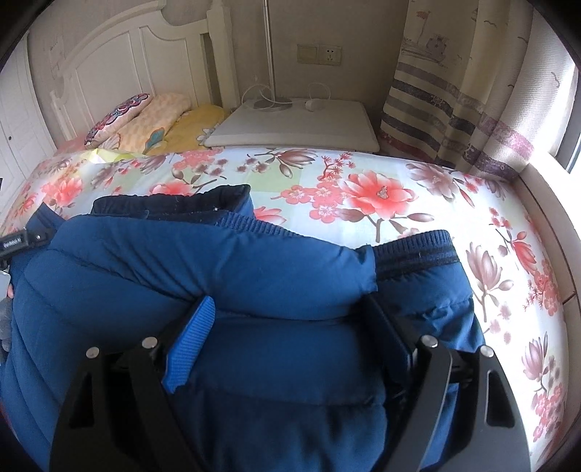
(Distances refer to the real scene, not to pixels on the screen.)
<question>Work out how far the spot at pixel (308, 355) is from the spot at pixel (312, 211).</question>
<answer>A straight line from the spot at pixel (308, 355) to the spot at pixel (312, 211) would be 13.5 cm long.</answer>
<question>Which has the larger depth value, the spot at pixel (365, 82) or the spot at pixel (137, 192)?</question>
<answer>Of the two, the spot at pixel (365, 82) and the spot at pixel (137, 192), the farther is the spot at pixel (365, 82).</answer>
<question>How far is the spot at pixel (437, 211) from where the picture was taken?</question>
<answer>The distance between the lens and the spot at pixel (437, 211) is 20.0 cm.</answer>
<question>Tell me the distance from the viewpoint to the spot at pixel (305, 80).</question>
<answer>The camera is separated from the spot at pixel (305, 80) by 73.5 cm.</answer>
